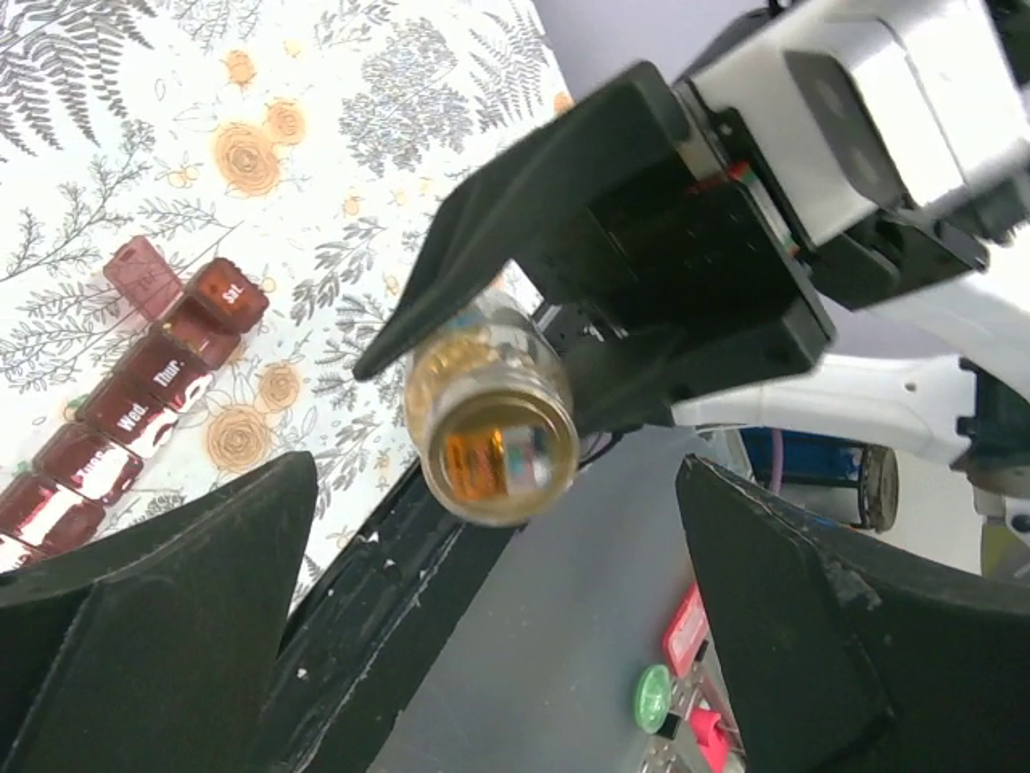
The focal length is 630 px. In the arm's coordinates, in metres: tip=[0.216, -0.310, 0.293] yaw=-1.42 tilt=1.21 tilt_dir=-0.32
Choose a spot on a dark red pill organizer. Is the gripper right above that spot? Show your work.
Dark red pill organizer: at (87, 466)
Spot straight below the gripper: (459, 468)
Gap right in the image ≈ -0.011 m
Gap up in the image ≈ -0.001 m
Image right, in the arm's axes = (cos(yaw), sin(yaw)) = (cos(-1.42), sin(-1.42)) = (0.150, -0.989)
Image up, in the arm's axes = (-sin(yaw), cos(yaw)) = (0.989, 0.150)
Move = gap right × image right + gap up × image up = -0.011 × (0.150, -0.989) + (-0.001) × (0.989, 0.150) = (-0.003, 0.011) m
Goal = tip + move = (0.216, -0.310) + (-0.003, 0.011) = (0.213, -0.299) m
Length of the move = √((-0.003)² + 0.011²) = 0.011 m
Lined up (within 0.02 m)? 0.011 < 0.02, so yes
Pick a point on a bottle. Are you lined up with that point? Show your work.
Bottle: at (488, 395)
Spot straight below the gripper: (459, 468)
Gap right in the image ≈ 0.000 m
Gap up in the image ≈ 0.017 m
Image right, in the arm's axes = (cos(yaw), sin(yaw)) = (cos(-1.42), sin(-1.42)) = (0.150, -0.989)
Image up, in the arm's axes = (-sin(yaw), cos(yaw)) = (0.989, 0.150)
Move = gap right × image right + gap up × image up = 0.000 × (0.150, -0.989) + 0.017 × (0.989, 0.150) = (0.017, 0.003) m
Goal = tip + move = (0.216, -0.310) + (0.017, 0.003) = (0.233, -0.307) m
Length of the move = √(0.017² + 0.003²) = 0.017 m
Lined up (within 0.02 m)? 0.017 < 0.02, so yes
